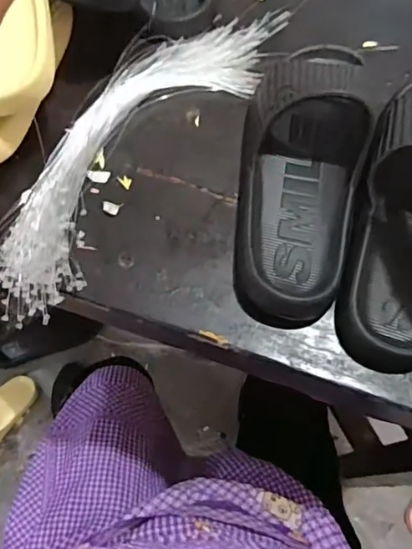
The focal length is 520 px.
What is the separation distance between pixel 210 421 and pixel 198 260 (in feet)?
2.942

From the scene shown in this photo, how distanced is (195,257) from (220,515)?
0.867ft

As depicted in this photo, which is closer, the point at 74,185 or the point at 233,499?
the point at 74,185

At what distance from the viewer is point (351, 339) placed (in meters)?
0.399

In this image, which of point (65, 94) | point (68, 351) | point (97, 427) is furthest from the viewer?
point (68, 351)

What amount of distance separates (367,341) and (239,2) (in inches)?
15.58

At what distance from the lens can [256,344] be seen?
40.6 cm

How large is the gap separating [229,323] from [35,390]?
39.12 inches

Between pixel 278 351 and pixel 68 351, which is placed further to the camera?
pixel 68 351

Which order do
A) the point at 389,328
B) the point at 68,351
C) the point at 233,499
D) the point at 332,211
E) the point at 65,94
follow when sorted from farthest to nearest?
the point at 68,351 > the point at 233,499 > the point at 65,94 > the point at 332,211 > the point at 389,328

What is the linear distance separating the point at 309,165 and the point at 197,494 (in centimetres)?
37.6

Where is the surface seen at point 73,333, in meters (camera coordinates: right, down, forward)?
(-0.335, 0.151, 1.299)

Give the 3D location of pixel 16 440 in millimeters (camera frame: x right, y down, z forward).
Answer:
(-463, 406, 1229)

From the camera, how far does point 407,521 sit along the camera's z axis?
1203mm

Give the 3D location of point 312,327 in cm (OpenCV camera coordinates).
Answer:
(8.5, 4.3, 41.6)

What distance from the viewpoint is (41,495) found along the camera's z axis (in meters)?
0.656

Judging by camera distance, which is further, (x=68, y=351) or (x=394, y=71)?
(x=68, y=351)

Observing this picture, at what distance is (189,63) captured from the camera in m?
0.518

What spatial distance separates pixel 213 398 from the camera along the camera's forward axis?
4.100 feet

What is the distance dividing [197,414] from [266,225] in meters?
0.921

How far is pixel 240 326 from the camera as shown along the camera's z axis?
0.411 meters

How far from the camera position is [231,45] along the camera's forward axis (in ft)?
1.762

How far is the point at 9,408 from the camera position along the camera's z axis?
1234 mm
